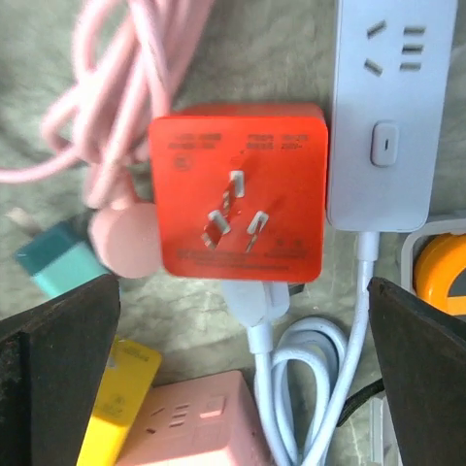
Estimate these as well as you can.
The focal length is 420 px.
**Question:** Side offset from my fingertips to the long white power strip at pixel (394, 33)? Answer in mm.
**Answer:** right 57 millimeters

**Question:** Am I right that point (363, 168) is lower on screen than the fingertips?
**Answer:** no

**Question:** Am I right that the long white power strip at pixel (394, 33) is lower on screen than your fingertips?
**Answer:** no

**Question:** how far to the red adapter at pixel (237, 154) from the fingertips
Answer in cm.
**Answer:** 4.5 centimeters

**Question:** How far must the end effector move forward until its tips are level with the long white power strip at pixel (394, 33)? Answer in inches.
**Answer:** 3.1 inches

